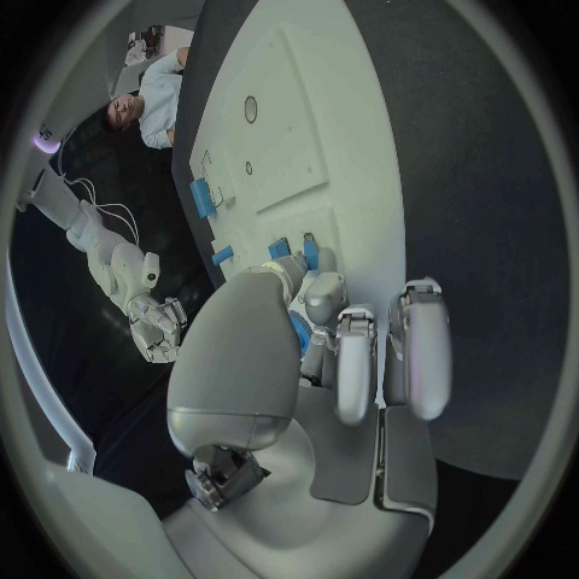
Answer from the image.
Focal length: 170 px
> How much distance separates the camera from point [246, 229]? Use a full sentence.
Point [246, 229] lies at roughly 23.4 cm from the camera.
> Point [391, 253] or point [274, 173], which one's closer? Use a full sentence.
Of point [391, 253] and point [274, 173], the one nearer the lens is point [391, 253].
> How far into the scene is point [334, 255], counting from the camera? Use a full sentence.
Point [334, 255] has a depth from the camera of 13.4 cm.
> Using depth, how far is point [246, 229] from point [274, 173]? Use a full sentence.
Between point [246, 229] and point [274, 173], the distance is 11.2 cm.
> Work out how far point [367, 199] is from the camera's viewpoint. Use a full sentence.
Seen from the camera, point [367, 199] lies at a depth of 9.9 cm.
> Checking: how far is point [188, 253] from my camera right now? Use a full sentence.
Point [188, 253] sits 105.0 cm from the camera.
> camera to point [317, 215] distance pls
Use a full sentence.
The distance from the camera to point [317, 215] is 12.7 cm.
